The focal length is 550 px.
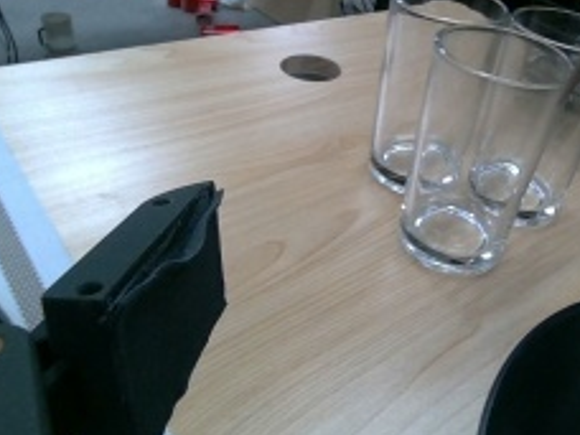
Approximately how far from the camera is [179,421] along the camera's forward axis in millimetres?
213

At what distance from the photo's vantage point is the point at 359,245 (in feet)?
0.94

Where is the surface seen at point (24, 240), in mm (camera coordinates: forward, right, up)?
(281, -122, -10)

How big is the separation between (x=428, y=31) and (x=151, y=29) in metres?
2.01

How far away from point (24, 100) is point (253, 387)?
259mm

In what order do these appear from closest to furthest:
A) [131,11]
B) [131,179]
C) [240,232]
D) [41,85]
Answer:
1. [240,232]
2. [131,179]
3. [41,85]
4. [131,11]

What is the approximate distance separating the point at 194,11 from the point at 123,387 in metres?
2.37

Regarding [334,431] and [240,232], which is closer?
[334,431]

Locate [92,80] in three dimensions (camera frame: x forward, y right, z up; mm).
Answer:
(404, -134, 96)

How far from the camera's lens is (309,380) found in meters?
0.23

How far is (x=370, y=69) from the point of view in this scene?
1.478 ft

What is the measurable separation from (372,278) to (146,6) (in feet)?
7.36

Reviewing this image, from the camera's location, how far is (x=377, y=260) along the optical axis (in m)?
0.28

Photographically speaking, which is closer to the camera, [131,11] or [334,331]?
[334,331]

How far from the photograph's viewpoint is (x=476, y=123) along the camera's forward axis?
21.8cm

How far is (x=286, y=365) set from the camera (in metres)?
0.23

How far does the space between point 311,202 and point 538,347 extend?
153 millimetres

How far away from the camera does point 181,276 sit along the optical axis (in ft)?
0.26

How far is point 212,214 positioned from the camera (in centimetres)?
9.0

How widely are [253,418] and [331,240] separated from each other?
0.10 metres

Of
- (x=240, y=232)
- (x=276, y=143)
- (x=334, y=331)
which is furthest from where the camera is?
(x=276, y=143)

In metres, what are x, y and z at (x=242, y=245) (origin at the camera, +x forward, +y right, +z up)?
(0.285, -0.022, -0.014)

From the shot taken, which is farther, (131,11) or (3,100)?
(131,11)
